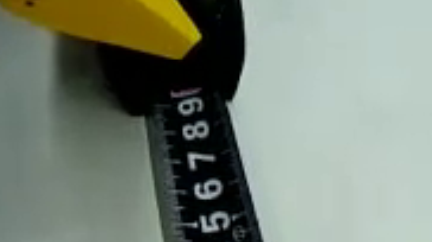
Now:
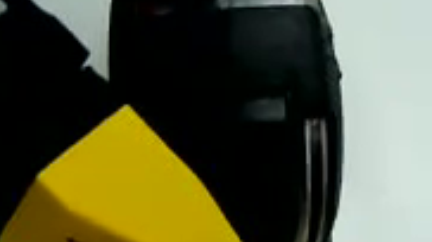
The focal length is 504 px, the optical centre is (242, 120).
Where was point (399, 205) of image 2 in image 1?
[322, 7]
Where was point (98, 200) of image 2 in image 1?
out of view
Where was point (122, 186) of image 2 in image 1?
out of view
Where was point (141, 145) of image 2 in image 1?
out of view
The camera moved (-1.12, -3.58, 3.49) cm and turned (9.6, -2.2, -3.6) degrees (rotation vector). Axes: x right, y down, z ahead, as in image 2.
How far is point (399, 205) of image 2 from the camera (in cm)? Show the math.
Match in image 1: (322, 7)
Lens distortion: too large to triangulate
Depth by eye: about 15.3 cm
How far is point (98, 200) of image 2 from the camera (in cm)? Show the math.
Match in image 1: out of view, so can't triangulate
Depth by eye: about 7.2 cm
